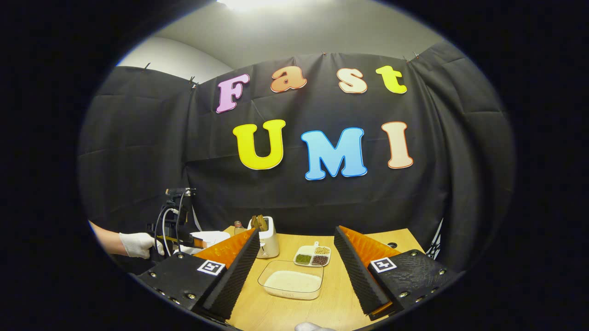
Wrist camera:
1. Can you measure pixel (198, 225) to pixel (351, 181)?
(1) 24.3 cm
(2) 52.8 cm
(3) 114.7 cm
(3) 114.7 cm
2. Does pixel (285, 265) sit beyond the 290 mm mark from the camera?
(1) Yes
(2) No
(1) Yes
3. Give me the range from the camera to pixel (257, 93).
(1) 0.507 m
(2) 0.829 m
(2) 0.829 m
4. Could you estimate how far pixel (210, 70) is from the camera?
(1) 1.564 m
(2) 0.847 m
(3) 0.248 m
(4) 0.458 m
(1) 1.564 m
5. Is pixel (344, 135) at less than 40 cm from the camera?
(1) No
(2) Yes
(1) No
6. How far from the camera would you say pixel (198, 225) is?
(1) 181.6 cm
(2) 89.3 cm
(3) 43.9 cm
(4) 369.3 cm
(2) 89.3 cm
